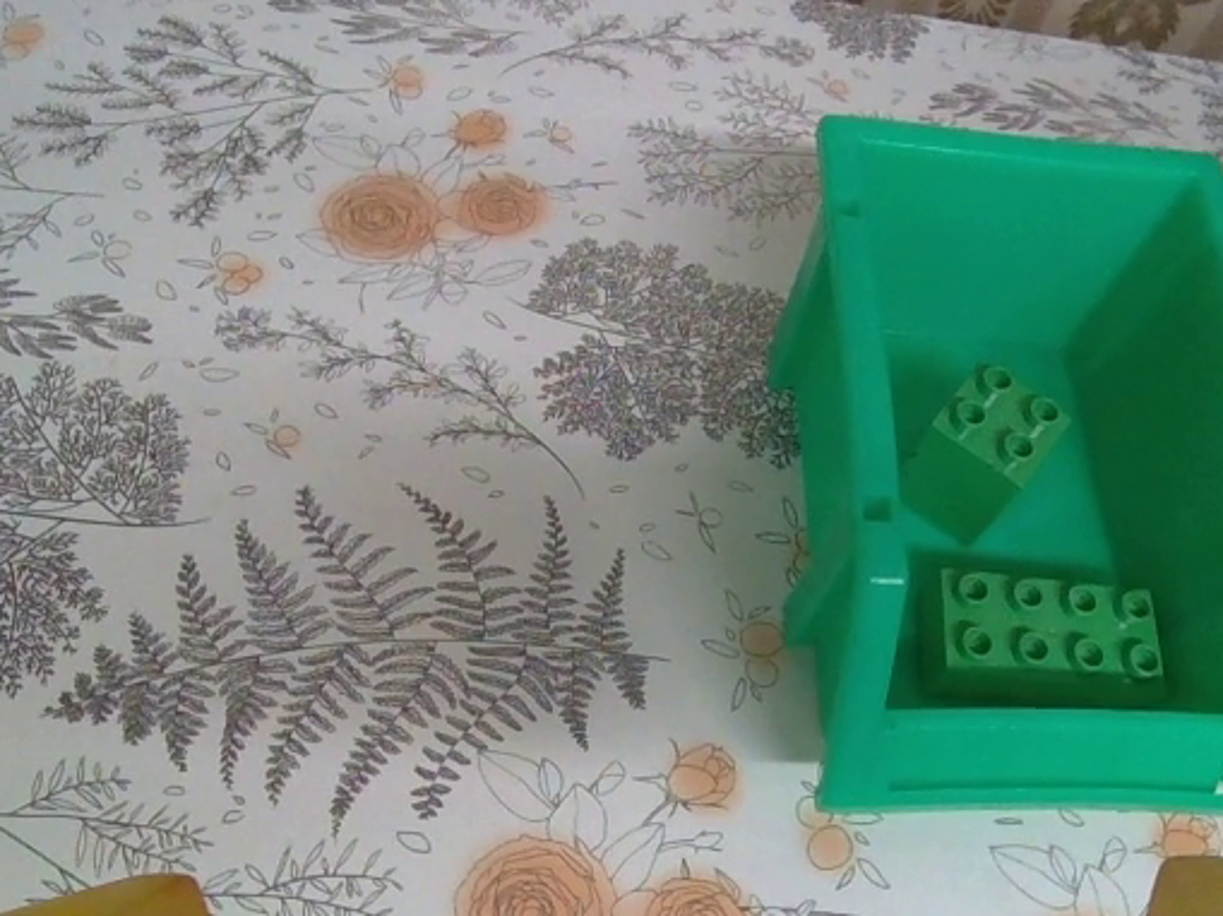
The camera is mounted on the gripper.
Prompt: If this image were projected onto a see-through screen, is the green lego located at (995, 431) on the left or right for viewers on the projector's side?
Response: Right

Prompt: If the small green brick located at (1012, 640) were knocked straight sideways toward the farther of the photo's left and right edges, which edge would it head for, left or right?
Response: Left

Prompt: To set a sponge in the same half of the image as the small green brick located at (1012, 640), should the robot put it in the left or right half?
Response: Right

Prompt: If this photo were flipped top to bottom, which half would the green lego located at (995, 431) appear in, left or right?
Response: Right

